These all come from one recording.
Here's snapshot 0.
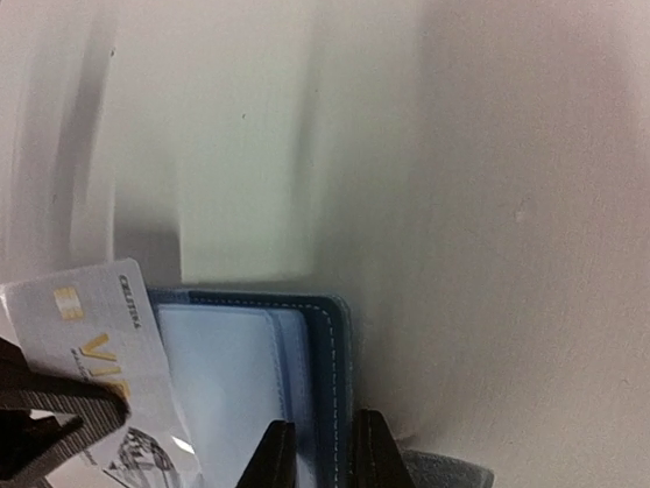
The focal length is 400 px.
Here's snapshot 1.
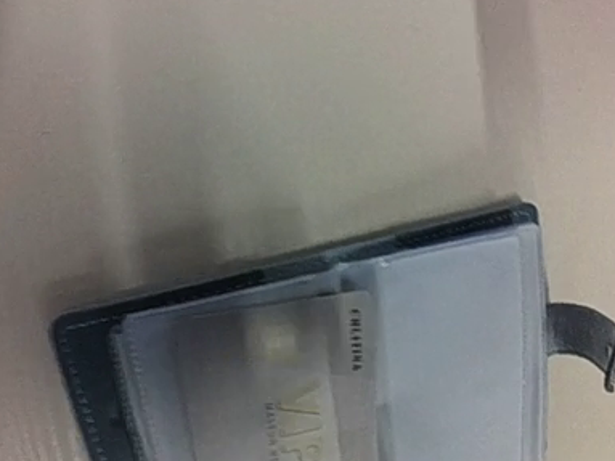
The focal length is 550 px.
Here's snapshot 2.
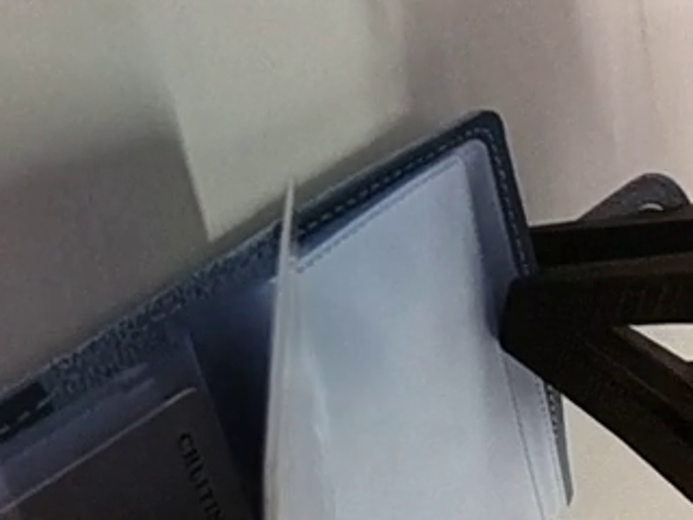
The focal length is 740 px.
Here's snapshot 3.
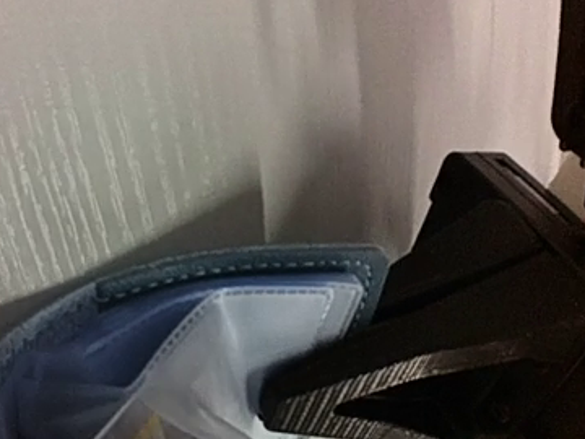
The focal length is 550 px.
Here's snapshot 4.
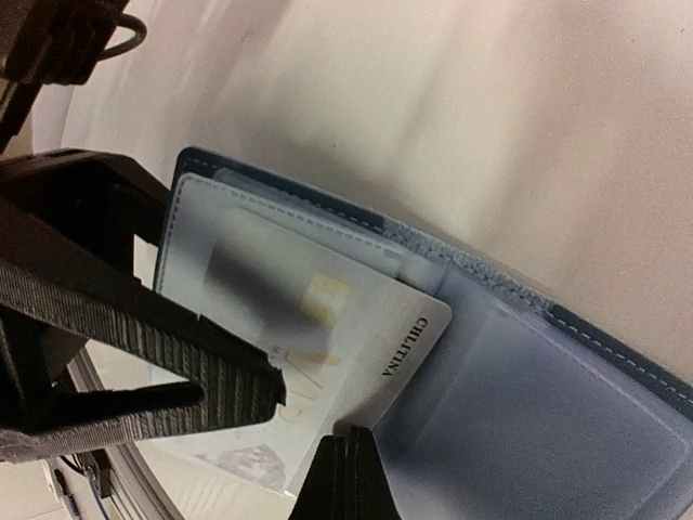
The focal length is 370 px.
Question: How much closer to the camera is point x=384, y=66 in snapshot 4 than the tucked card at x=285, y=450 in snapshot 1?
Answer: 5.6 cm

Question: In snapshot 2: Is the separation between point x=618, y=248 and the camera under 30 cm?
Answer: yes

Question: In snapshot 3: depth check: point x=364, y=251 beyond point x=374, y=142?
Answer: no

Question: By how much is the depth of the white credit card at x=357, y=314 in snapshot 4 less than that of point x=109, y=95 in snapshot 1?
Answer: 4.6 cm

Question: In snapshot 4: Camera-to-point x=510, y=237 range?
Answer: 7.9 cm

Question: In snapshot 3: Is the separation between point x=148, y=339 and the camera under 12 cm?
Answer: yes

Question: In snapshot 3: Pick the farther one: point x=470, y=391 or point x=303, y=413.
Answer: point x=470, y=391

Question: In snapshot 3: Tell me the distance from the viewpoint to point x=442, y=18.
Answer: 18.9 cm

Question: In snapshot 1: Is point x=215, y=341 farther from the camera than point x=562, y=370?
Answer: no

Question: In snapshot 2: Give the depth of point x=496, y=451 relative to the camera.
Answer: 15.0 cm

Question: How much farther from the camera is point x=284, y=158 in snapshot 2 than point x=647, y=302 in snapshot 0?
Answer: 5.3 cm

